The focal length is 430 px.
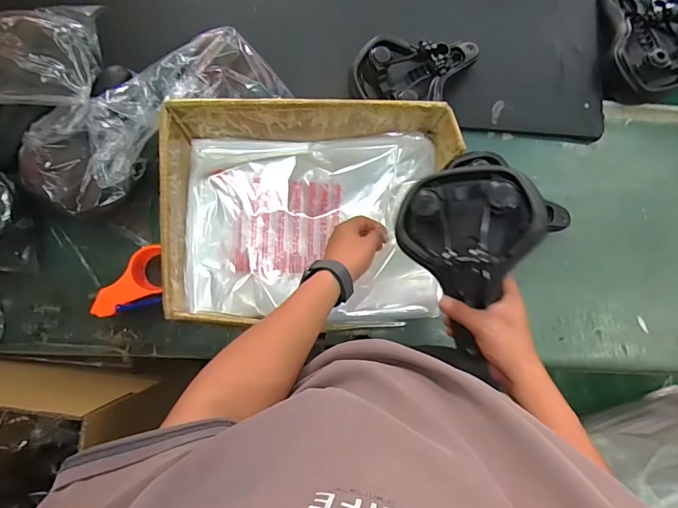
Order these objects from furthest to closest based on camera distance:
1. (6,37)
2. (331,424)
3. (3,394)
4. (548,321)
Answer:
(548,321), (6,37), (3,394), (331,424)

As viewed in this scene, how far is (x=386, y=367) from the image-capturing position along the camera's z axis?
372 millimetres

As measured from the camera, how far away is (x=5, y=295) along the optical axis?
745 millimetres

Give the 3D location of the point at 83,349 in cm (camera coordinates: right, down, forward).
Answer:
(-44.8, 16.8, 75.1)

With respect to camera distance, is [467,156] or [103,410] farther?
[467,156]

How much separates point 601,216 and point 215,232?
0.72 metres

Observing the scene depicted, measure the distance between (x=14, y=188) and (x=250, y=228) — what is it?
14.41 inches

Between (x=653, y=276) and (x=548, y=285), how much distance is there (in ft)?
0.70

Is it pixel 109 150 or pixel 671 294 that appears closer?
pixel 109 150

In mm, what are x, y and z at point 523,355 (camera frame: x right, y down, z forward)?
(215, 118, 502)

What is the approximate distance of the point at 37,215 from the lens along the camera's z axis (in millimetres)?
715

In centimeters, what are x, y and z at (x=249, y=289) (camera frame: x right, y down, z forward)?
(-14.4, 5.6, 68.7)

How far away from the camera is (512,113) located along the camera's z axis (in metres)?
0.84

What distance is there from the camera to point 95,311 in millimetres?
686

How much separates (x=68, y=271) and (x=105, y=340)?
0.447ft

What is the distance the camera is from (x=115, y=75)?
705 millimetres

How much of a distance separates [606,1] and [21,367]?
129.3 centimetres

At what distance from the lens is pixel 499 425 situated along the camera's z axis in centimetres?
28.5

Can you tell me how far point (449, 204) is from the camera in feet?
1.91

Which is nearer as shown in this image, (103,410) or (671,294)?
(103,410)

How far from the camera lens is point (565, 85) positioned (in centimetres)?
85.7

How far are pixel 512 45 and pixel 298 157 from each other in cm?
49.6

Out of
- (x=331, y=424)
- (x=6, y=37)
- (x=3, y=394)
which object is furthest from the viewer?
(x=6, y=37)
